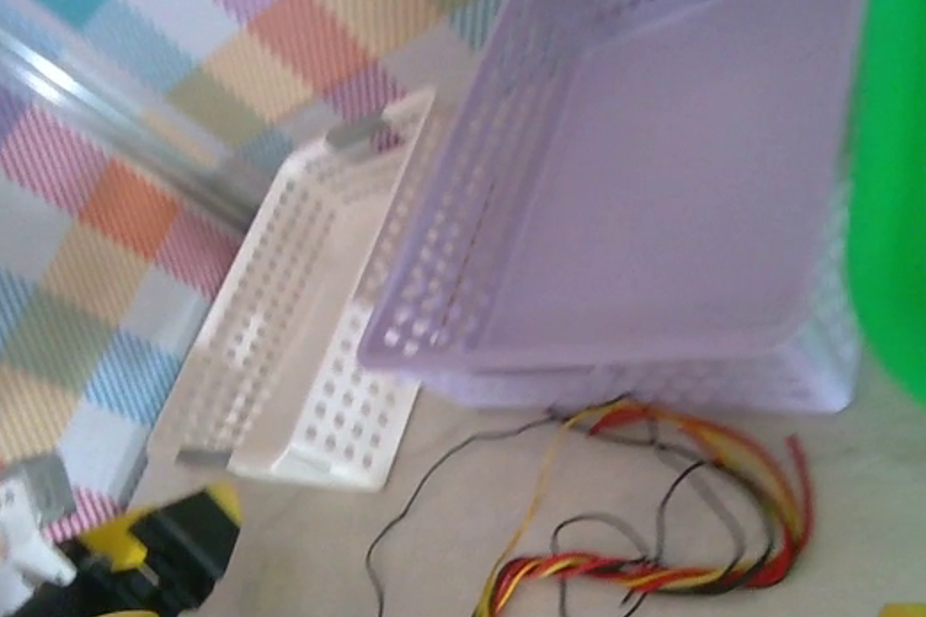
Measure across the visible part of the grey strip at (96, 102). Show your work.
True span ≈ 5.7 cm
Endpoints: (80, 129), (107, 87)
Apparent span = √((107 - 80)² + (129 - 87)²) = 50 px
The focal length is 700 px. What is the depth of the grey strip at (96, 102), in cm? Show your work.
Distance from the camera = focal length · true span / apparent span = 700 · 5.7 / 50 = 79.8 cm
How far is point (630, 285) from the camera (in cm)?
40.2
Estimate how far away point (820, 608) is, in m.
0.264
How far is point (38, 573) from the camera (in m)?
0.392
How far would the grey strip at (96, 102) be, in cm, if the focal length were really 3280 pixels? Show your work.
Distance from the camera = focal length · true span / apparent span = 3280 · 5.7 / 50 = 373.9 cm
